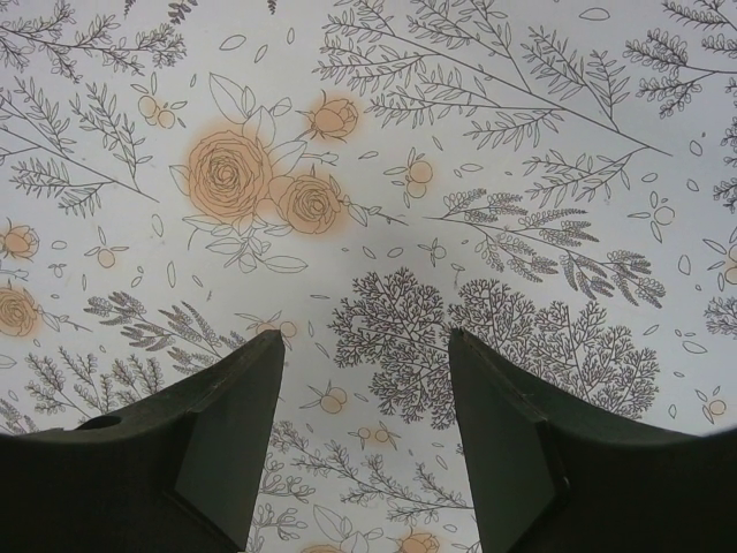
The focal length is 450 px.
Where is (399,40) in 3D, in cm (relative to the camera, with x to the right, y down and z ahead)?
(1.3, -10.2, 19.0)

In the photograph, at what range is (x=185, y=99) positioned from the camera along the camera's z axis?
0.205 meters

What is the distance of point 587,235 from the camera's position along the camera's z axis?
199 mm

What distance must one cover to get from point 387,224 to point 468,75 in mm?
71

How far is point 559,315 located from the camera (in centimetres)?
20.7

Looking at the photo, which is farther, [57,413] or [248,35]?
[57,413]

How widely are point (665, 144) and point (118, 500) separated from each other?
8.69 inches

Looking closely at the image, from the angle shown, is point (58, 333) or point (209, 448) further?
point (58, 333)

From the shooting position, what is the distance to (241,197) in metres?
0.211

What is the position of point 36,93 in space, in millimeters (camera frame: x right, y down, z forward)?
(-157, -89, 211)

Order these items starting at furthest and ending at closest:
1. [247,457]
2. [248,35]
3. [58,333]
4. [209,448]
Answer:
1. [58,333]
2. [248,35]
3. [247,457]
4. [209,448]

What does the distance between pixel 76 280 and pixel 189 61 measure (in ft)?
0.404

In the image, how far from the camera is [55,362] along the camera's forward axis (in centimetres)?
24.0

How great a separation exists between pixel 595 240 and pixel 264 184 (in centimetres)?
15.1

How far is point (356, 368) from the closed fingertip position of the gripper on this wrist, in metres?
0.078

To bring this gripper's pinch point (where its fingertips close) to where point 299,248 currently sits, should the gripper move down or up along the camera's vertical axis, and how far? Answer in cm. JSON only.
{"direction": "up", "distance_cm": 3.5}

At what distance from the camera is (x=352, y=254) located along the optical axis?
211 mm

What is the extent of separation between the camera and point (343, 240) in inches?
8.29

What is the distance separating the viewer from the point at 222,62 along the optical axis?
20.0 centimetres

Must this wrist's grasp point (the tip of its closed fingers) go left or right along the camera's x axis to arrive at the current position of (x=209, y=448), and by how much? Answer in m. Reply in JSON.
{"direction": "left", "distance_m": 0.028}

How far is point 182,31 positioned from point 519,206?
16.8 centimetres

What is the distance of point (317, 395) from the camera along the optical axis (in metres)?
0.228

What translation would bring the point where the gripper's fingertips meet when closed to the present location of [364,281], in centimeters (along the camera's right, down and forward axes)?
(-0.1, -1.9, 6.4)

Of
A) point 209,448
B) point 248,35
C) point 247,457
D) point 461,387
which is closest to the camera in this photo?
point 209,448

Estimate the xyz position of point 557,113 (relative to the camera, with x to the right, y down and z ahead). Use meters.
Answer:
(0.080, -0.071, 0.190)

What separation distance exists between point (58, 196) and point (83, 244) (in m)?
0.026

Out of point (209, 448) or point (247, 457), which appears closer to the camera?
point (209, 448)
